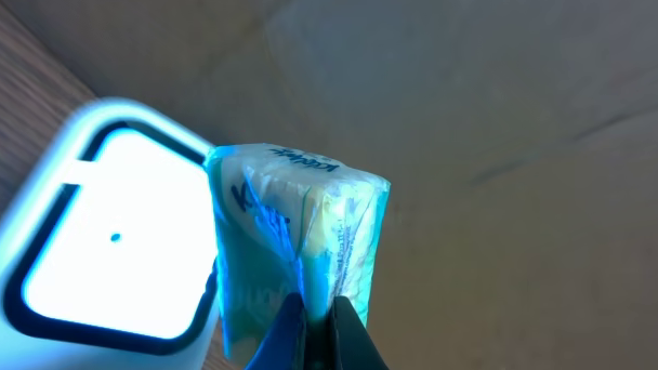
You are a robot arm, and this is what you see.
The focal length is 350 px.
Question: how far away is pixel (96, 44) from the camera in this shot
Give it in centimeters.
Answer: 22.3

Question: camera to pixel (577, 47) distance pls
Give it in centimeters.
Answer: 15.9

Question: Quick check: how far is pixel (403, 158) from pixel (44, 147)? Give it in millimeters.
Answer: 207

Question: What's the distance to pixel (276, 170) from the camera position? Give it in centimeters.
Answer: 9.1

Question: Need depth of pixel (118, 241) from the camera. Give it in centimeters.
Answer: 13.4

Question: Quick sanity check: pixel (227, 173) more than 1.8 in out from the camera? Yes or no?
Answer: Yes

